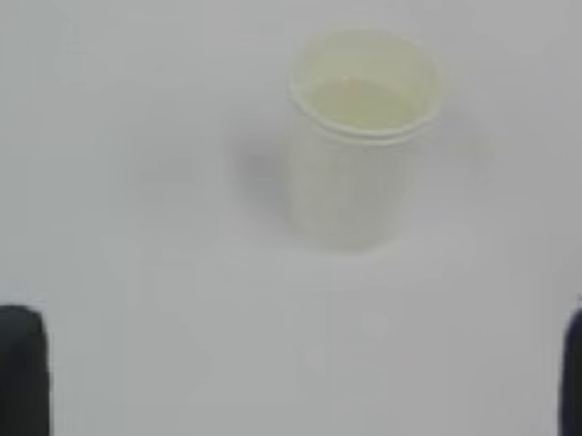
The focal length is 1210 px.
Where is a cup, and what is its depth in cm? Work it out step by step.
Position in the image: (363, 89)
Edges: (364, 30), (364, 247)
Size in pixels = 247 - 30 = 217 px
Actual size ≈ 9.8 cm
Distance from the camera = focal length · actual size / size in pixels = 1210 · 9.8 / 217 = 54.6 cm
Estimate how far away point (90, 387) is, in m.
0.479
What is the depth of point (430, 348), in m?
0.510
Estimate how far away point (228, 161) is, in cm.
59.1
